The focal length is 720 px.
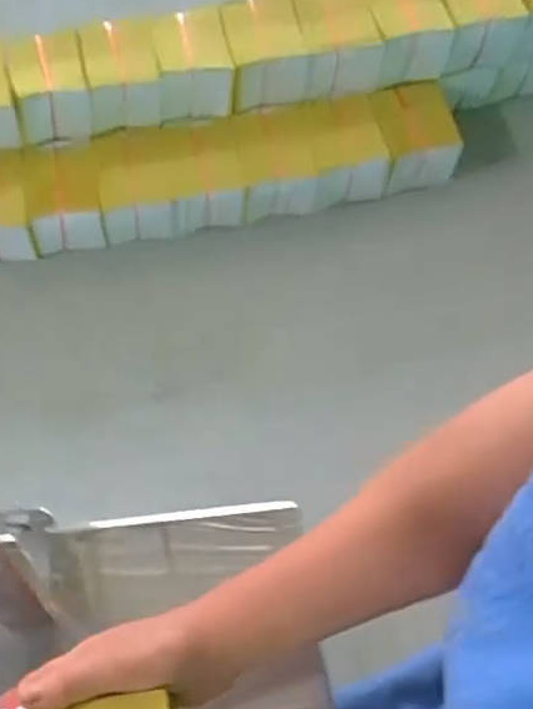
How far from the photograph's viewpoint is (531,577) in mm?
276

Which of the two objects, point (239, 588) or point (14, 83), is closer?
point (239, 588)

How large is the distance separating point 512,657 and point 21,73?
1.53m

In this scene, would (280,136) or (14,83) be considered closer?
(14,83)

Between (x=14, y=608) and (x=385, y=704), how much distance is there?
0.37m

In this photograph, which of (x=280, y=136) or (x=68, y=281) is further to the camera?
(x=280, y=136)

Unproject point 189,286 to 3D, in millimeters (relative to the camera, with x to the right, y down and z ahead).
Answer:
(-182, -148, 1685)

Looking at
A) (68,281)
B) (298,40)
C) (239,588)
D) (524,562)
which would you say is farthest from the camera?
(298,40)

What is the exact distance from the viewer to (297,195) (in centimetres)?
167.4

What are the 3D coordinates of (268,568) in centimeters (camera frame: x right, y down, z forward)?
(0.1, 12.6, 41.8)

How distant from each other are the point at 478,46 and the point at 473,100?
129 mm

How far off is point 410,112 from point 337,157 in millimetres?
185

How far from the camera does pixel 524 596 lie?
0.28 meters

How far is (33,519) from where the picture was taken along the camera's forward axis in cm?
58.1

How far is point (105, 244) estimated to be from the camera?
161.3cm

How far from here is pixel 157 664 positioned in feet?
1.24

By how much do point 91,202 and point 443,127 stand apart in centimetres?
79.4

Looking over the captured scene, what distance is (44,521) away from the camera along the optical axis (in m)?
0.58

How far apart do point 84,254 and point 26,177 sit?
0.760 feet

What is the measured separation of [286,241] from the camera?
1.74 meters

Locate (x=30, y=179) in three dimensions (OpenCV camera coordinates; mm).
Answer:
(-537, -390, 1659)

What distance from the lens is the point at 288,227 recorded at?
5.689ft

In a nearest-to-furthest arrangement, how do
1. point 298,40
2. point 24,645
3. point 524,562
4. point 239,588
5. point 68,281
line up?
point 524,562 < point 239,588 < point 24,645 < point 68,281 < point 298,40
